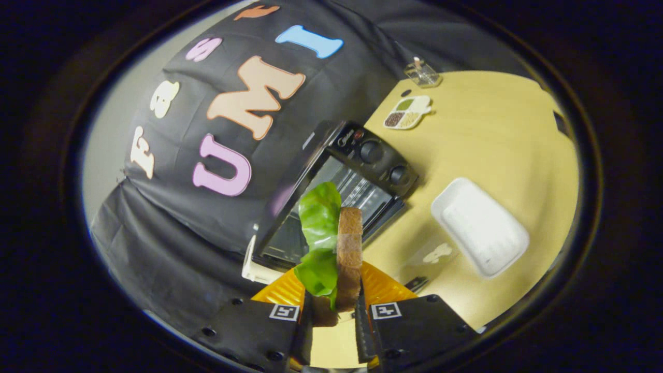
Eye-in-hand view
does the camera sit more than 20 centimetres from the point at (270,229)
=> Yes.
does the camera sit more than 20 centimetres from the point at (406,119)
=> Yes.
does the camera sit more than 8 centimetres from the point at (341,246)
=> Yes.
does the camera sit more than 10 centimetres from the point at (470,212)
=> Yes.
